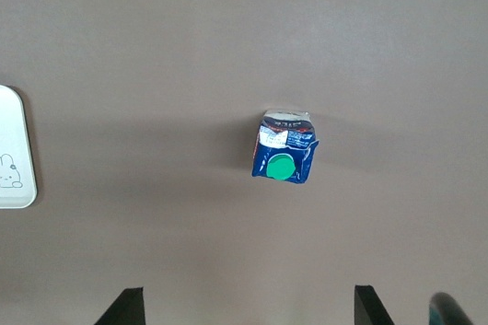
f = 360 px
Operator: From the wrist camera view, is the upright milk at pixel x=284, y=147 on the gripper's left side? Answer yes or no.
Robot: No
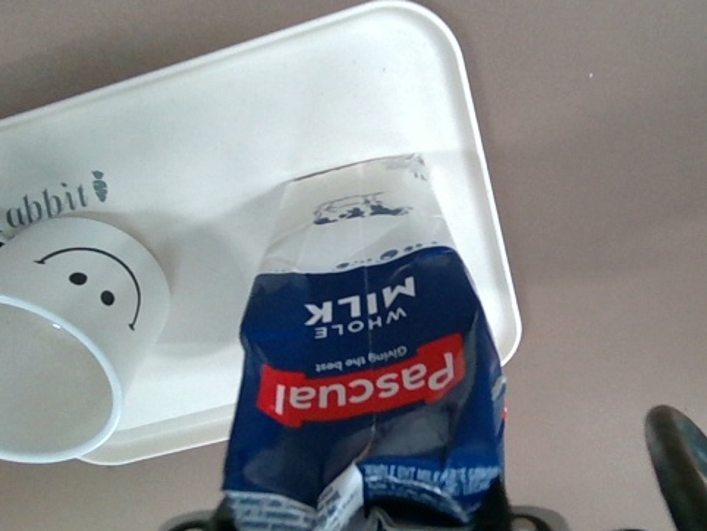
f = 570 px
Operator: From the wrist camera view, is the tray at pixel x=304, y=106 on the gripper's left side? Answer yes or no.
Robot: Yes
